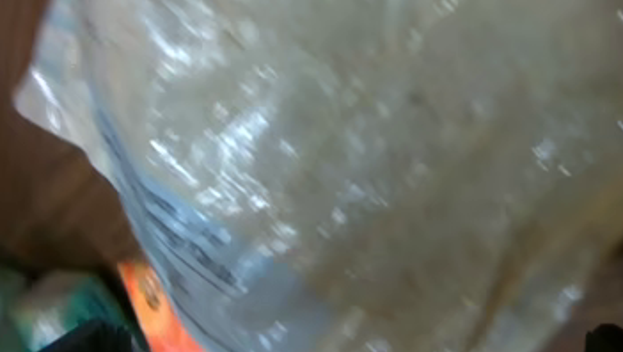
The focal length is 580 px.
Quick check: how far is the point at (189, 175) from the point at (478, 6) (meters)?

approximately 0.054 meters

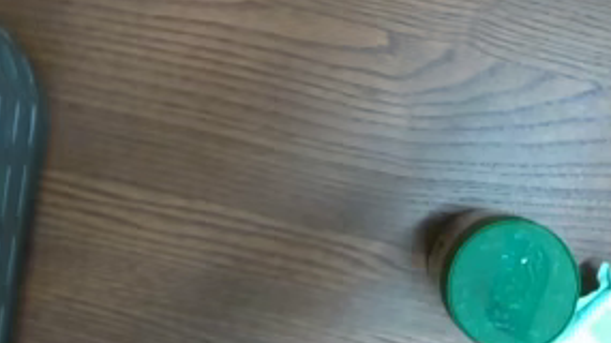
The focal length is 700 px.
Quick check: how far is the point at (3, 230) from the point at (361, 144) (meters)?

approximately 0.191 meters

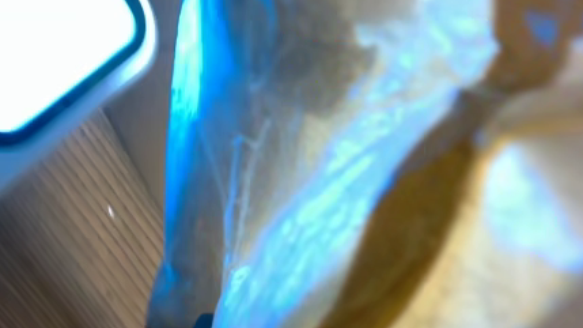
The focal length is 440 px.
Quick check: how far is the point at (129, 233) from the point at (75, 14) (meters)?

approximately 0.147 meters

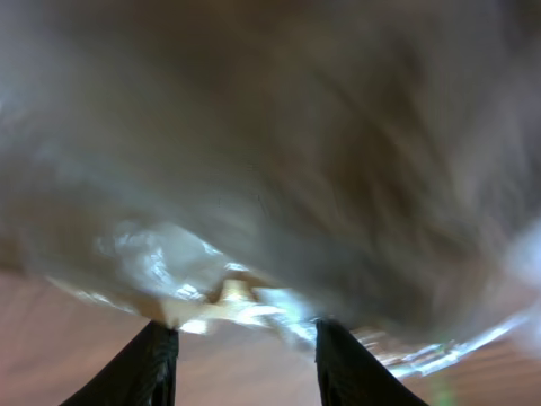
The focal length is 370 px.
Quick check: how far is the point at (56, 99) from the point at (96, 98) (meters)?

approximately 0.008 meters

